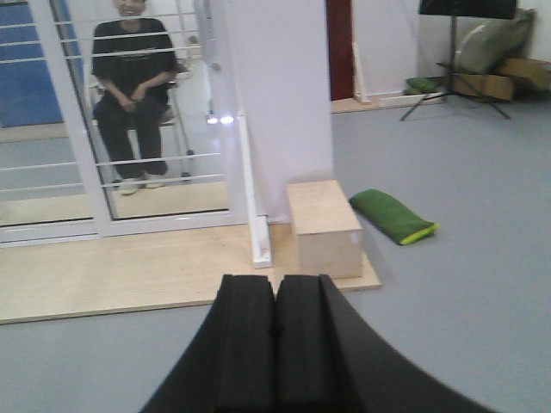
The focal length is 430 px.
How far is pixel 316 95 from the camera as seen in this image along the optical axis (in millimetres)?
1891

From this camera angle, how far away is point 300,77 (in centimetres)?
185.6

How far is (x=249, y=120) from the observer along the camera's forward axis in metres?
1.914

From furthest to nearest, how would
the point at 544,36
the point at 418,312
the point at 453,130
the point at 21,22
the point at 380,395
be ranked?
the point at 544,36 → the point at 453,130 → the point at 21,22 → the point at 418,312 → the point at 380,395

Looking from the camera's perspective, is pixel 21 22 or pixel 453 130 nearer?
pixel 21 22

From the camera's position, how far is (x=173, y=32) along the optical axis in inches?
68.99

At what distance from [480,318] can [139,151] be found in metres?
1.521

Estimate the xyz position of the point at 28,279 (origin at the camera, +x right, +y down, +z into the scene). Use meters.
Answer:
(-1.015, 0.373, 1.793)

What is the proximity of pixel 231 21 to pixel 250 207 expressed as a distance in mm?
775

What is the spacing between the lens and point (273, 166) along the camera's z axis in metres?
2.001

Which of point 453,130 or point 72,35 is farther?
point 453,130

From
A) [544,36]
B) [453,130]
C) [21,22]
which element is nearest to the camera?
[21,22]

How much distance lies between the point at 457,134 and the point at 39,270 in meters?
2.857

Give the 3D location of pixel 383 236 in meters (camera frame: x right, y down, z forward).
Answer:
(0.503, 0.209, 1.927)

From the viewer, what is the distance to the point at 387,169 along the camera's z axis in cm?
269.1

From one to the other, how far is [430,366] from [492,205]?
1.172 metres

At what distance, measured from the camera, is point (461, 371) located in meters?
1.180

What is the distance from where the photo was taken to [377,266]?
1713 mm

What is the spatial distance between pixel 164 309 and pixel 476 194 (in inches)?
65.50

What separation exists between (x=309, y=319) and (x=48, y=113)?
2073 mm

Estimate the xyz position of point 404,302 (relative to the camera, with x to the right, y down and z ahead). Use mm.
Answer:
(460, 393, 1489)

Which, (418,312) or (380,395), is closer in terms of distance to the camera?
(380,395)

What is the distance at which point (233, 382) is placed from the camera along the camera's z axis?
3.32 inches
